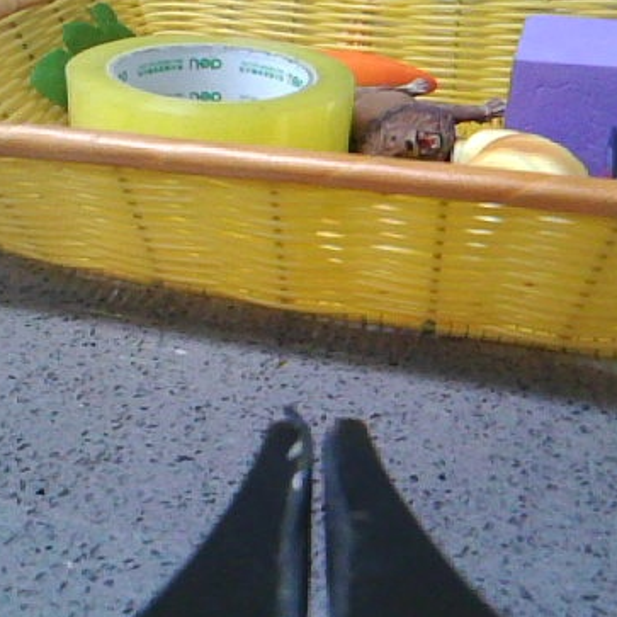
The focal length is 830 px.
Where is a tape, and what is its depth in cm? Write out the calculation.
Pixel: (310, 84)
Endpoints: (66, 74), (352, 100)
Apparent size = sqrt((352 - 66)^2 + (100 - 74)^2) = 287 px
Real size: about 10.8 cm
Distance from the camera = focal length * real size / apparent size = 830 * 10.8 / 287 = 31.2 cm
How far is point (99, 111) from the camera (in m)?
0.296
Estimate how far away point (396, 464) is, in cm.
22.2
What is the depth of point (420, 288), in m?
0.246
